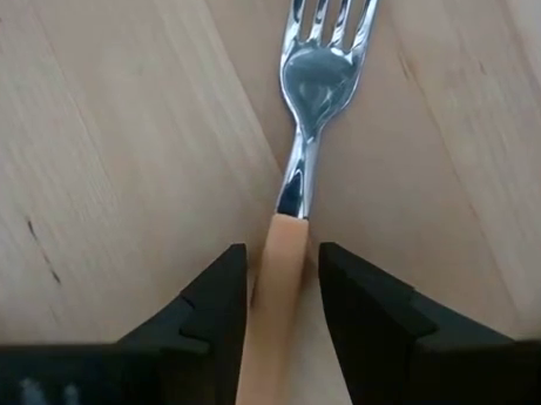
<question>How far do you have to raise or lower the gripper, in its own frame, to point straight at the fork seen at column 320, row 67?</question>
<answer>52 mm up</answer>
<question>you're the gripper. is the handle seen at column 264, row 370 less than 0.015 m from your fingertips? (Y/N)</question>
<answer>N</answer>
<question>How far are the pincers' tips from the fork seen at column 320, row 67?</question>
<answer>~54 mm</answer>
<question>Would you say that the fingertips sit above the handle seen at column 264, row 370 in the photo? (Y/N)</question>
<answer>Y</answer>
